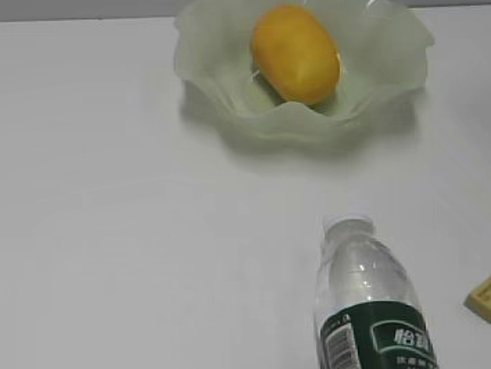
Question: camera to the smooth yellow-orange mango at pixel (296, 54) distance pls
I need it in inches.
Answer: 21.8

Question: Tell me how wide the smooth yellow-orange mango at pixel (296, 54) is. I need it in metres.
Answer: 0.063

